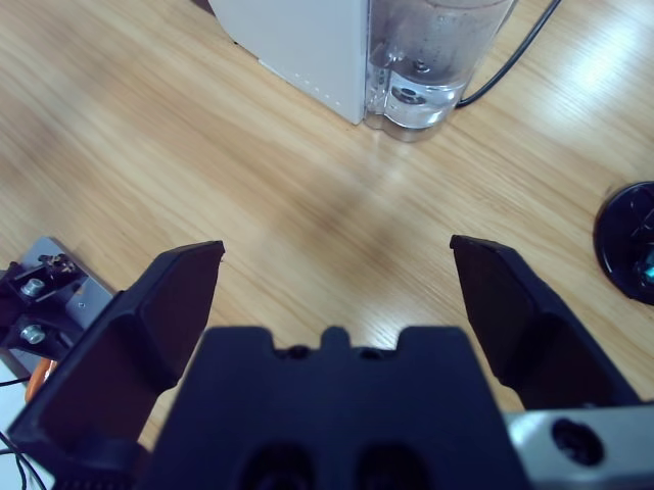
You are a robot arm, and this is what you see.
- front-most of point (18, 71), point (605, 262): point (605, 262)
- point (162, 240)–point (590, 178) distance (centimetres): 40.6
- depth of point (98, 144) (centimetres): 31.3
- point (463, 193) distance from viewpoint (centimetres): 28.1
- point (342, 188) camera range (centimetres): 28.9
- depth to point (162, 240) (centimetres): 29.6
- point (590, 178) camera depth (centimetres): 27.4
- point (342, 188) distance from point (463, 193) (centimetres): 11.2
